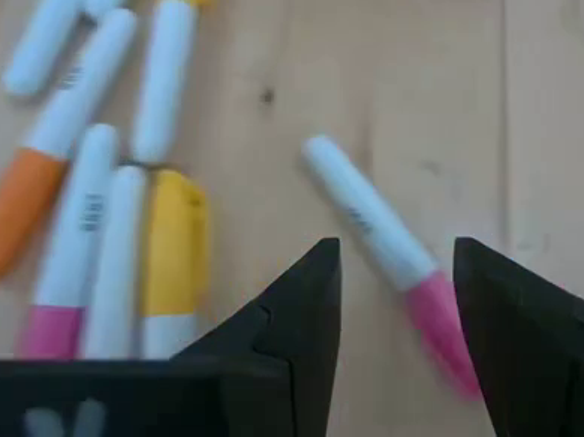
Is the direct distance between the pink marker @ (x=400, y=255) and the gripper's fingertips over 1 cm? yes
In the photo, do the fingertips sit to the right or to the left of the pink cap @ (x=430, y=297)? left
